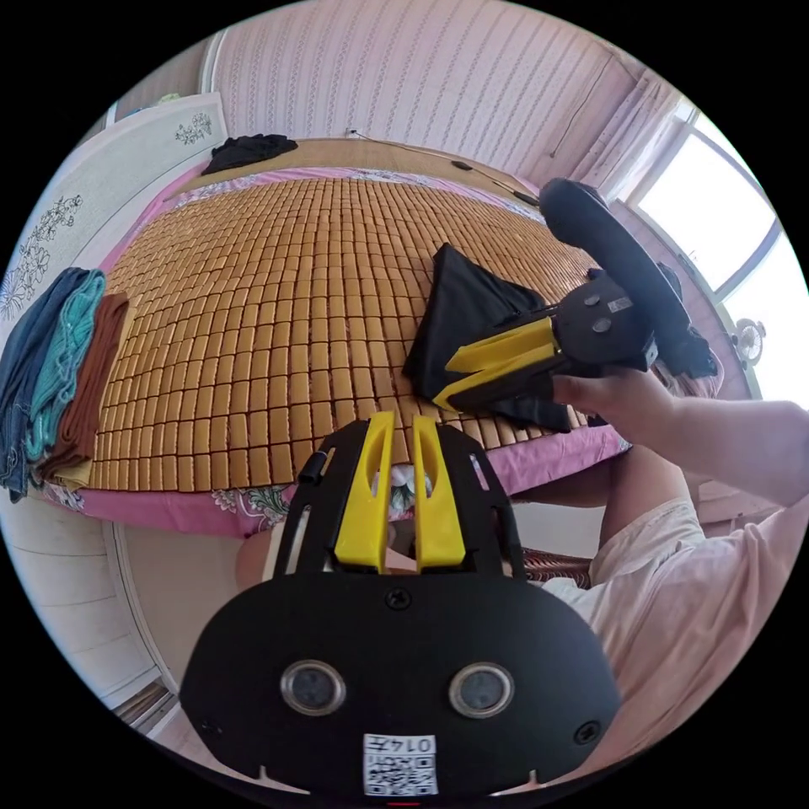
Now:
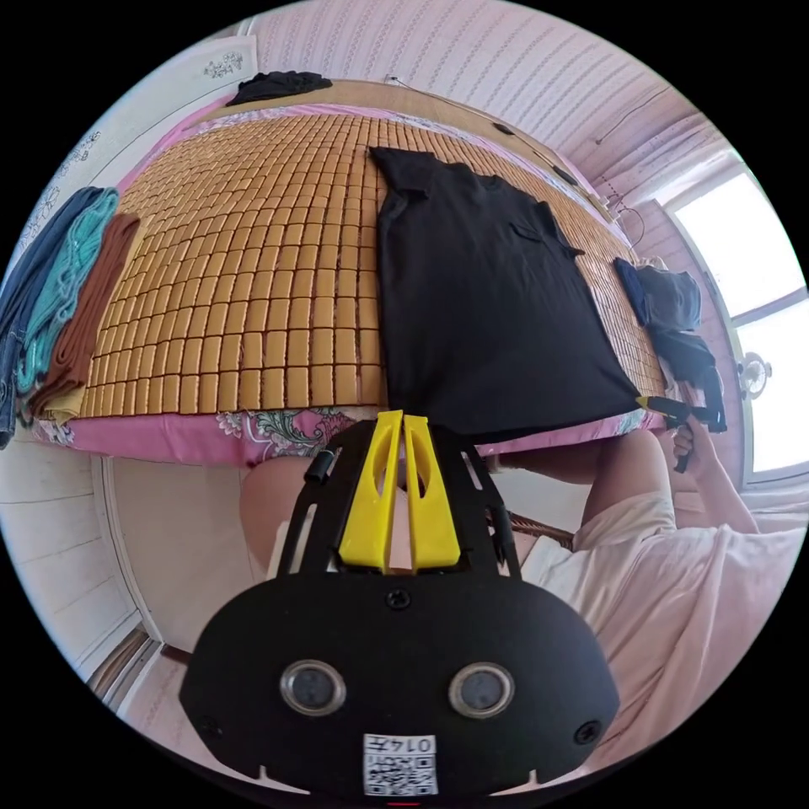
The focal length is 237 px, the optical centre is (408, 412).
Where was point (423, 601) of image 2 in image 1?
on the gripper
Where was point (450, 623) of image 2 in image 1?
on the gripper
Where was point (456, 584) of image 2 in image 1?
on the gripper
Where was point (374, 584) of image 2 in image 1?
on the gripper
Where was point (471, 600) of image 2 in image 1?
on the gripper
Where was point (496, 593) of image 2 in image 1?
on the gripper
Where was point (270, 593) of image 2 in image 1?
on the gripper
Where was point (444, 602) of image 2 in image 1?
on the gripper
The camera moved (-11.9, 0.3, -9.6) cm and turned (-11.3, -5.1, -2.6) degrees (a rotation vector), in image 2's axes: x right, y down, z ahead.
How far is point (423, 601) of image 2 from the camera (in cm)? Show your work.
Same point in image 1: it moves with the camera, so can't triangulate
Estimated depth ≈ 4.5 cm
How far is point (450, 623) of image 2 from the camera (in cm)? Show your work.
Same point in image 1: it moves with the camera, so can't triangulate
Estimated depth ≈ 4.0 cm
